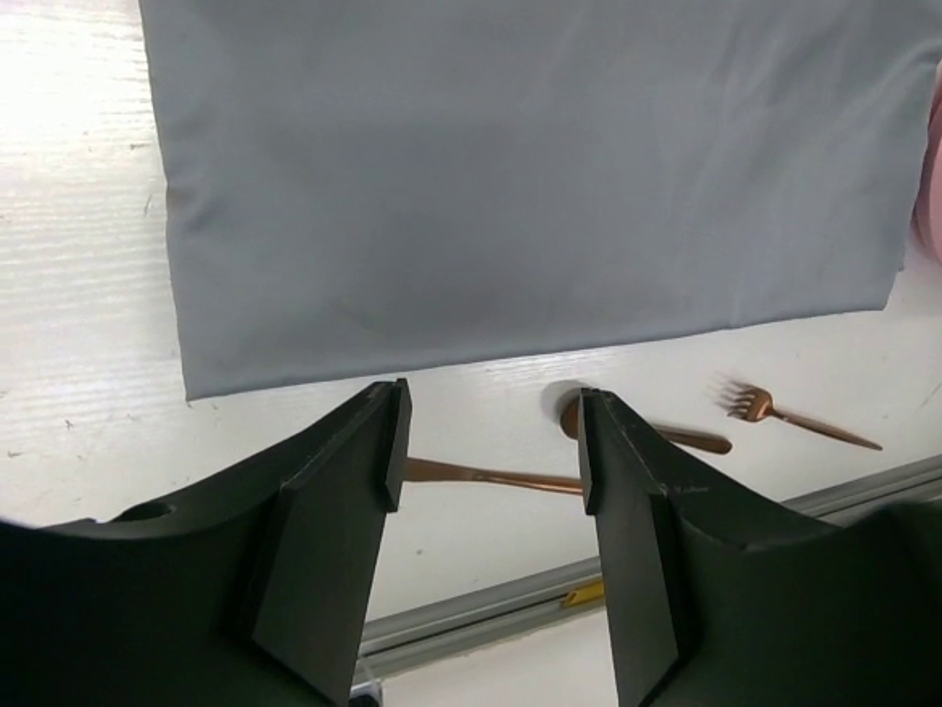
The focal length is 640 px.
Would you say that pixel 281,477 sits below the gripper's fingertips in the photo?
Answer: Yes
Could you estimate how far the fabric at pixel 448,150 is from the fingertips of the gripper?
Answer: 7.5 in
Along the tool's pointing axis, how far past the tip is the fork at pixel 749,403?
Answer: 6.8 in
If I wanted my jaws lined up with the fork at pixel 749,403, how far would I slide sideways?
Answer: Right: 7.0 in
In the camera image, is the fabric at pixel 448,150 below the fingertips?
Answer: No
